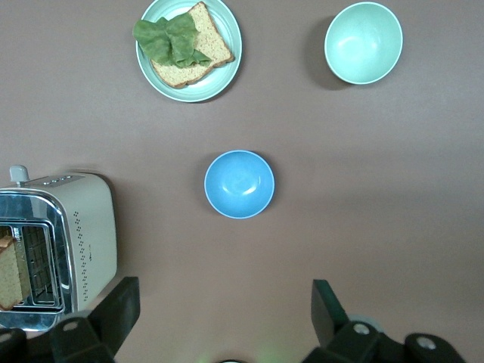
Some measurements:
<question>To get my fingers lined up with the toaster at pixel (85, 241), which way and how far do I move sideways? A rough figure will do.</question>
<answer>Left 11 in.</answer>
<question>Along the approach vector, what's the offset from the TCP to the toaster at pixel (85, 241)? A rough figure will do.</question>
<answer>14 in.</answer>
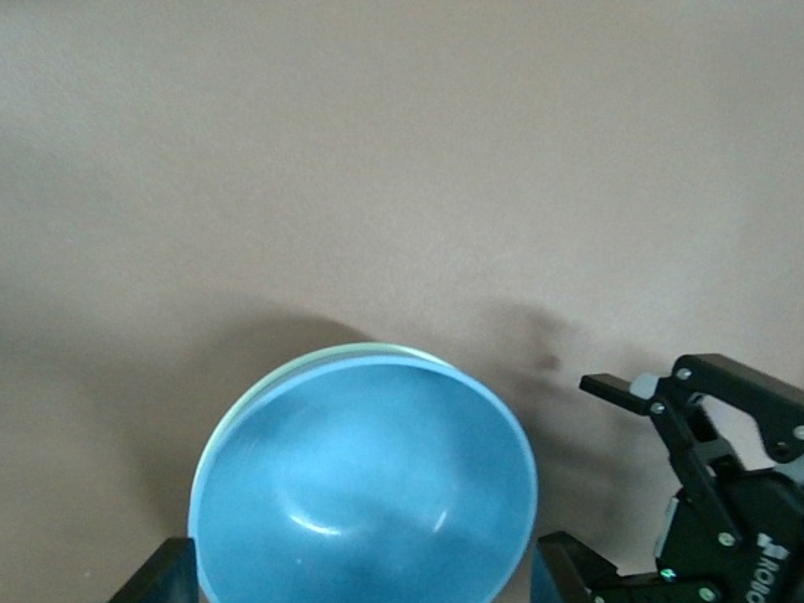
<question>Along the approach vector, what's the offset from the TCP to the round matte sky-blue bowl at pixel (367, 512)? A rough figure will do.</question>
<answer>4 in.</answer>
